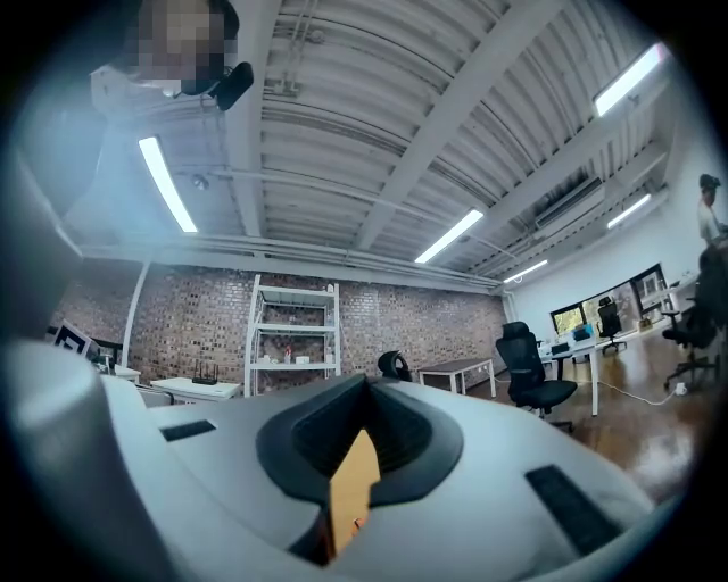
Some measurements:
How far does the camera sit from the rough brick wall @ (433,323)? I'd estimate 3.33m.
What is the depth separation between the surface at (331,172) and the surface at (233,305), the farther of the two? Something like 0.48m.
distance camera the surface at (243,380) About 1.86m.
From this vantage point, how far off is the surface at (349,337)? 2.61m or so.
Depth-wise, the surface at (465,381) or the surface at (213,306): which comes first? The surface at (213,306) is closer to the camera.
Measure the straight-line distance from the surface at (233,305) to the rough brick wall @ (433,323). They're about 3.57m apart.
